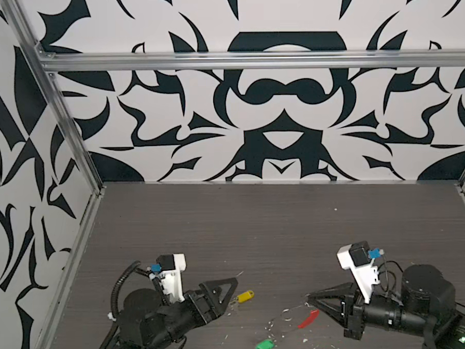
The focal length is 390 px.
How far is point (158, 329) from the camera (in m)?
0.626
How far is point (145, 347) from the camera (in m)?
0.601
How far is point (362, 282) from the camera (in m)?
0.619
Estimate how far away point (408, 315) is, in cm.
59.2
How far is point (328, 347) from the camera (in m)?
0.901
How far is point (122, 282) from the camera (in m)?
0.566
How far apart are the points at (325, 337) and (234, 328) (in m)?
0.216
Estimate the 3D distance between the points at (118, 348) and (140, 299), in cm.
9.3
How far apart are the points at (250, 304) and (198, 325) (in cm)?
27.4
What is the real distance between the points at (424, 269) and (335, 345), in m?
0.412
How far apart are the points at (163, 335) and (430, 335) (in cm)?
41.9
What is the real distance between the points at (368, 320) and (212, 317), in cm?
26.3
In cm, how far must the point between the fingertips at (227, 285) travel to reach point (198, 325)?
10.4
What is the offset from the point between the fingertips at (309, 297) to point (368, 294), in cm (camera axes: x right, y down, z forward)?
9.1, -1.5, -5.1
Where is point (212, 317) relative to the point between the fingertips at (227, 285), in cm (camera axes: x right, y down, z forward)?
-1.5, 4.0, -9.8
